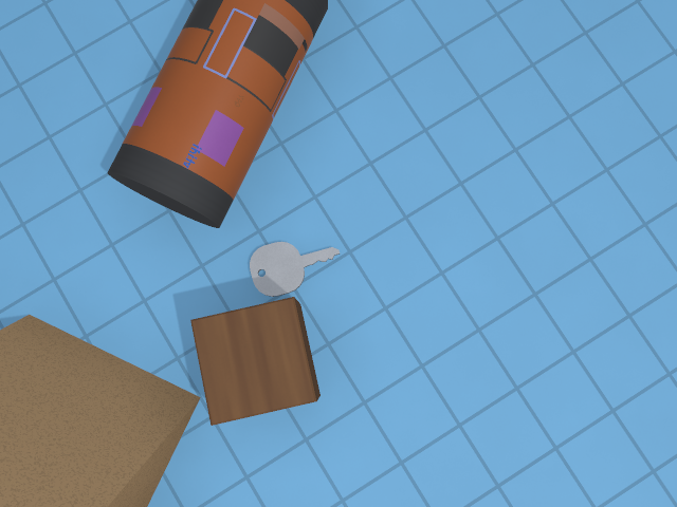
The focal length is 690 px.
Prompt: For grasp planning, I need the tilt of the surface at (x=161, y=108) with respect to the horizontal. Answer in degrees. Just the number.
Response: 24

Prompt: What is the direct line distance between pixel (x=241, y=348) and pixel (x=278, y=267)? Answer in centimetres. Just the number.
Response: 6.1

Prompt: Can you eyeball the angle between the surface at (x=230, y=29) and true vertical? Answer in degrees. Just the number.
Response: 88

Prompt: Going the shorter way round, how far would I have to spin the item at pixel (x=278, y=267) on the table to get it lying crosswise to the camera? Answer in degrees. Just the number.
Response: 16

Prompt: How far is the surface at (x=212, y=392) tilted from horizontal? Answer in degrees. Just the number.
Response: 1

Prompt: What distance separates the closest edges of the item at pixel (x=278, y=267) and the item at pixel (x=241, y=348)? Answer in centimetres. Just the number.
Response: 0.7

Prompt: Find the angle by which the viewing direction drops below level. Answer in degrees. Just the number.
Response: 82

